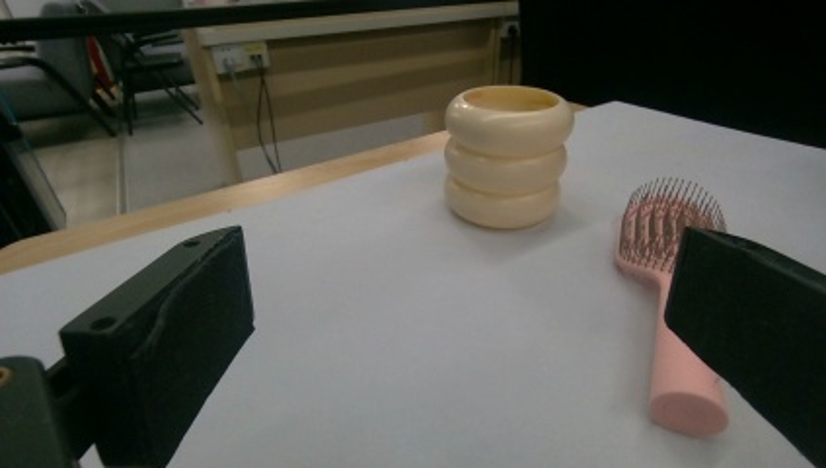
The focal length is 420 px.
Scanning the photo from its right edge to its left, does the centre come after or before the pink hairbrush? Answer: after
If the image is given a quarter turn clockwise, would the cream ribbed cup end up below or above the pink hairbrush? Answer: above
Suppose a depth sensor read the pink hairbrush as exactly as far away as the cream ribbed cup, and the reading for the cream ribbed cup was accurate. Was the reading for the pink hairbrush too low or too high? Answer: too high
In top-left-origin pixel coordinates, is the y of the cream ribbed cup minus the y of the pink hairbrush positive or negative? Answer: negative
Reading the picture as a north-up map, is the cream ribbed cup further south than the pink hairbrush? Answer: no
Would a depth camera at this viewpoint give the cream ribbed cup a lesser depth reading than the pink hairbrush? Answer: no
